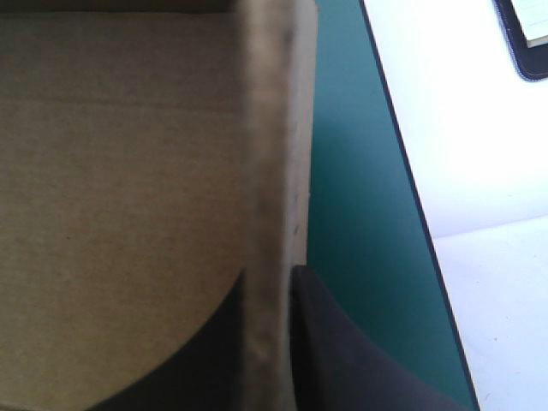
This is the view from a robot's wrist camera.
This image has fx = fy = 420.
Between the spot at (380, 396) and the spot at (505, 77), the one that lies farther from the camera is the spot at (505, 77).
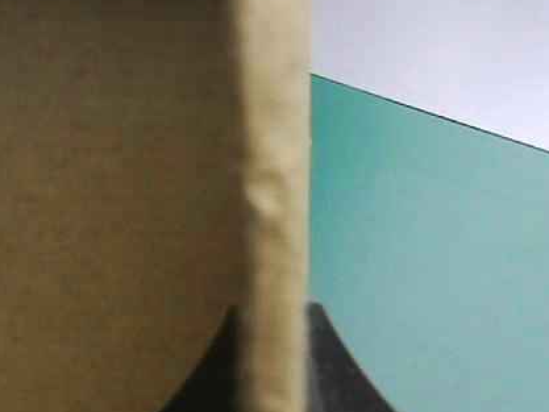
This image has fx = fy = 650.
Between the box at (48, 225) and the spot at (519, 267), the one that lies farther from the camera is the spot at (519, 267).
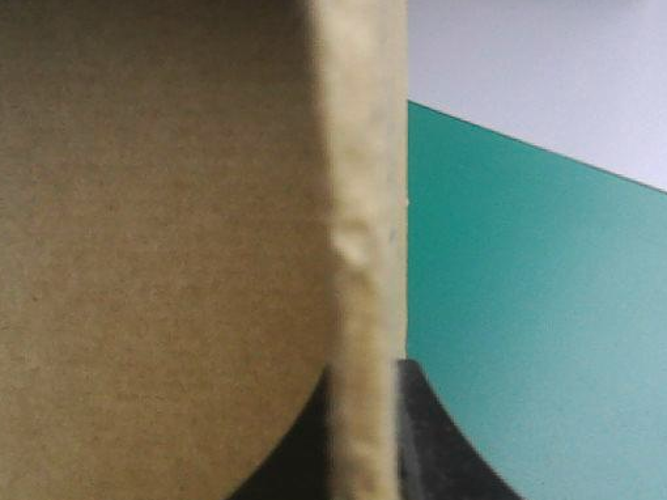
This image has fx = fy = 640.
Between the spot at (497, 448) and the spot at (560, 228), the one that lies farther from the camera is the spot at (560, 228).
